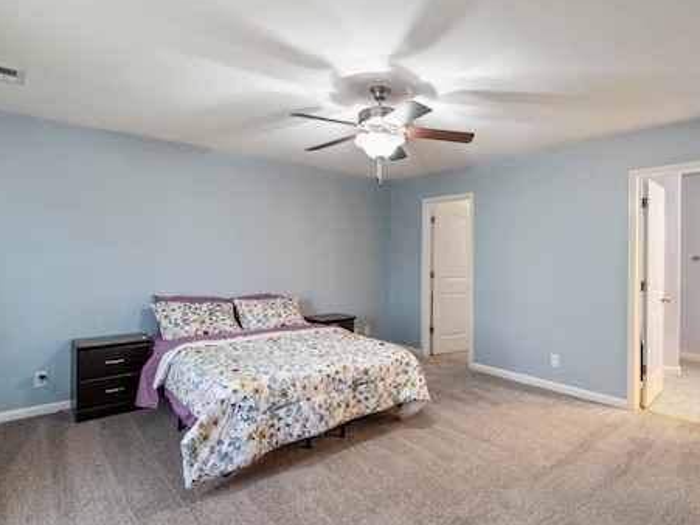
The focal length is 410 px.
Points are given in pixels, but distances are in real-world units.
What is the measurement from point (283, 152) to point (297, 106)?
4.74ft

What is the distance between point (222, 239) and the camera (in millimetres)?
4631

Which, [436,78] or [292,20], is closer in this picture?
[292,20]

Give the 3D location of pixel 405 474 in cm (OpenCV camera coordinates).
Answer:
(35, 130, 247)

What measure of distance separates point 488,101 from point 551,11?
1054 mm

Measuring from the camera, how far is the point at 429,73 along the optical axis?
8.11ft

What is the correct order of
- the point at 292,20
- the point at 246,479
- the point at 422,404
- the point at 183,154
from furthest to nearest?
the point at 183,154 > the point at 422,404 > the point at 246,479 > the point at 292,20

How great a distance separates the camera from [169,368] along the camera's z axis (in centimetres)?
322

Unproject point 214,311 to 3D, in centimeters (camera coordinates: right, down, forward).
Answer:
(-127, 48, 414)

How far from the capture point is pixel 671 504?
2029mm

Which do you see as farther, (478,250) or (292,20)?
(478,250)

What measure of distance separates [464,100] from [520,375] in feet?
9.63

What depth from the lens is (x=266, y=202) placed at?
4.92 meters

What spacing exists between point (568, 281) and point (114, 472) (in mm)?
3929

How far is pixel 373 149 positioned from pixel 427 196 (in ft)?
9.69

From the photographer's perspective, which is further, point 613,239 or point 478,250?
point 478,250

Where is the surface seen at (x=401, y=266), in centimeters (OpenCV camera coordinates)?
(76, 6, 589)

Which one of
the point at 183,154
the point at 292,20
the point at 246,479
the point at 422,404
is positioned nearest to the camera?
the point at 292,20

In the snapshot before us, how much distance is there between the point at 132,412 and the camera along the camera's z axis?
12.0 feet

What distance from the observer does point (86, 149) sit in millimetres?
3905

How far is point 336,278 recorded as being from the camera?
18.1 ft

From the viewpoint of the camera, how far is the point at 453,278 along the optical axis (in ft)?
18.7

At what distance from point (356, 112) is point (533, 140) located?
1781 millimetres
